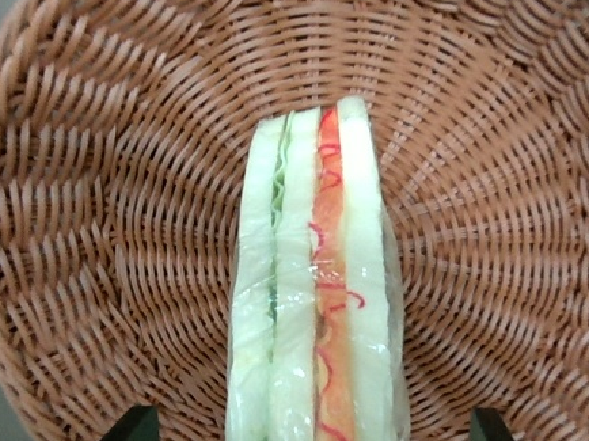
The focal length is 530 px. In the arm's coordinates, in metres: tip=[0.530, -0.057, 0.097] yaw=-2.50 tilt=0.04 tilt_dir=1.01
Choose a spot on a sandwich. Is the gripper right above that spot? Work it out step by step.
Sandwich: at (315, 320)
Where the gripper would land: (318, 415)
Offset right in the picture: about 0.000 m
Offset up in the picture: about 0.031 m
Picture right, in the arm's axes = (cos(yaw), sin(yaw)) = (cos(-2.50), sin(-2.50)) = (-0.801, -0.598)
Picture up, in the arm's axes = (-sin(yaw), cos(yaw)) = (0.598, -0.801)
Move = offset right * picture right + offset up * picture up = 0.000 * (-0.801, -0.598) + 0.031 * (0.598, -0.801) = (0.019, -0.025) m
Target = tip + move = (0.530, -0.057) + (0.019, -0.025) = (0.549, -0.082) m
Length of the move = sqrt(0.019^2 + (-0.025)^2) = 0.031 m
Lined up (within 0.02 m)? 0.031 >= 0.02, so no
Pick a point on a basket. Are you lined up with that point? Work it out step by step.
Basket: at (572, 186)
Where the gripper would land: (318, 415)
Offset right in the picture: about 0.104 m
Offset up in the picture: about 0.064 m
Picture right, in the arm's axes = (cos(yaw), sin(yaw)) = (cos(-2.50), sin(-2.50)) = (-0.801, -0.598)
Picture up, in the arm's axes = (-sin(yaw), cos(yaw)) = (0.598, -0.801)
Move = offset right * picture right + offset up * picture up = 0.104 * (-0.801, -0.598) + 0.064 * (0.598, -0.801) = (-0.045, -0.113) m
Target = tip + move = (0.530, -0.057) + (-0.045, -0.113) = (0.485, -0.170) m
Length of the move = sqrt((-0.045)^2 + (-0.113)^2) = 0.122 m
Lined up (within 0.02 m)? 0.122 >= 0.02, so no
